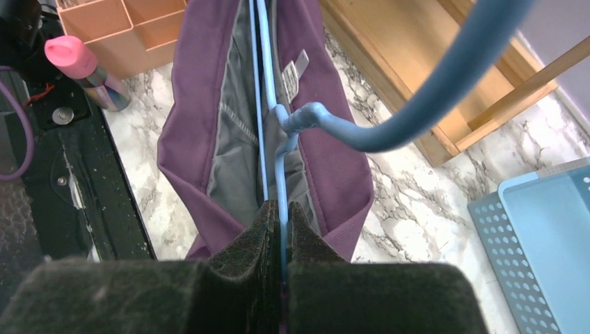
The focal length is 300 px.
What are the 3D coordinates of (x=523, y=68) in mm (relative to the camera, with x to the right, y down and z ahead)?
(377, -167, 495)

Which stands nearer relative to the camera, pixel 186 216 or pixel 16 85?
pixel 186 216

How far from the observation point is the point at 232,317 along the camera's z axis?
0.049 m

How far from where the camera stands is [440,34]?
1.785 feet

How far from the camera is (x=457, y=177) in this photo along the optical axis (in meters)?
0.473

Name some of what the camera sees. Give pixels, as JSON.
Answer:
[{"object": "hanger", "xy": [300, 115]}, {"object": "hook", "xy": [431, 87]}]

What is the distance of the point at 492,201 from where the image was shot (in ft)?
1.313

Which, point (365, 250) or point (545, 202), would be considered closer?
point (365, 250)

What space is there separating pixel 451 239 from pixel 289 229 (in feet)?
1.378

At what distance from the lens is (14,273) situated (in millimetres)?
388

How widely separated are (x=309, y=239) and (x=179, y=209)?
1.242 ft

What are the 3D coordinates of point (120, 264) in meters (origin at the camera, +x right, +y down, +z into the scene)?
(-0.020, 0.011, 0.034)

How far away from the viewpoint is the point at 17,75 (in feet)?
1.523

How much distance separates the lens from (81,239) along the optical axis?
40.5 centimetres

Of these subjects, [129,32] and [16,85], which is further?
[16,85]

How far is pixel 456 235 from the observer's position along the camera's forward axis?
44.7cm

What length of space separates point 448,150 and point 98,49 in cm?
50.5
